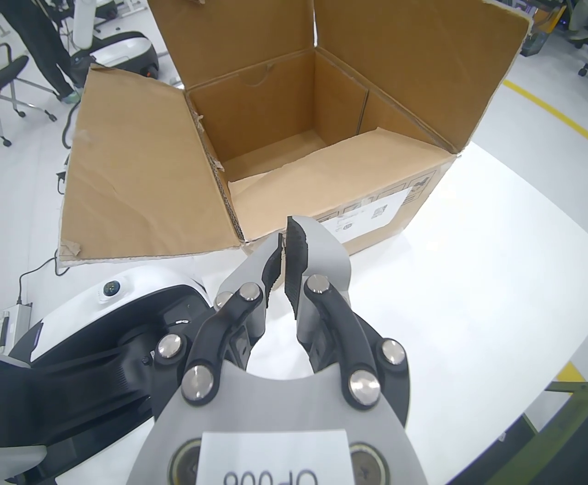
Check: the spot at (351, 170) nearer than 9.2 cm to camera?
No
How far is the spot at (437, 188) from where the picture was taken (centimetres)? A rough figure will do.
Close to 37 cm.
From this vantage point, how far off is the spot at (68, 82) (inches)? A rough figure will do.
That's 74 in.
